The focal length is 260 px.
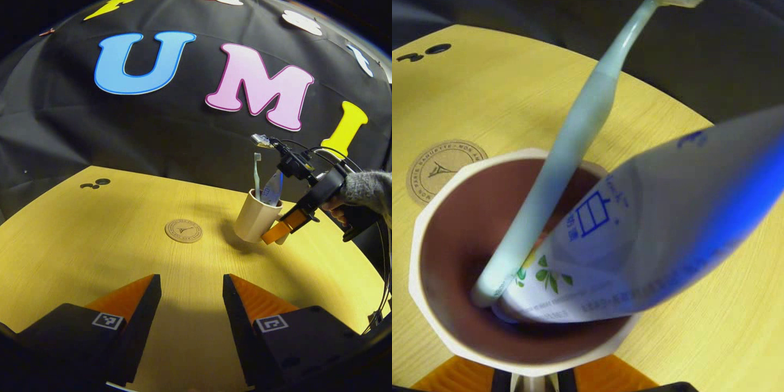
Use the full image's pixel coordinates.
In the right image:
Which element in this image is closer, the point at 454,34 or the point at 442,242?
the point at 442,242

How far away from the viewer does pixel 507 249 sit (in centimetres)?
7.8

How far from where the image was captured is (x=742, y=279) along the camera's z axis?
0.762 ft

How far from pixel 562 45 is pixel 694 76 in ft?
0.819

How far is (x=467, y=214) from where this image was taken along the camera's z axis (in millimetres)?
86

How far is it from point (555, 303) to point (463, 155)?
235 millimetres

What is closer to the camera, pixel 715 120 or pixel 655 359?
pixel 655 359

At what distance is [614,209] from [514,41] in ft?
1.681

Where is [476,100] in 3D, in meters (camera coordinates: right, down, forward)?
(-0.140, -0.149, 0.295)

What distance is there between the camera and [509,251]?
77 mm

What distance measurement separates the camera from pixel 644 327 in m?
0.190

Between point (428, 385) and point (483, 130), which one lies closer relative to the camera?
point (428, 385)

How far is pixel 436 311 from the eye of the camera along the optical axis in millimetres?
56

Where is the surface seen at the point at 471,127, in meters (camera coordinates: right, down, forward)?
(-0.133, -0.096, 0.268)

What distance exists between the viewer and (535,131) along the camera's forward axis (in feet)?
0.911

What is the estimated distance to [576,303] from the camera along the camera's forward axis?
5.9 cm

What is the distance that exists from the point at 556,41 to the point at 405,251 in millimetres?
459
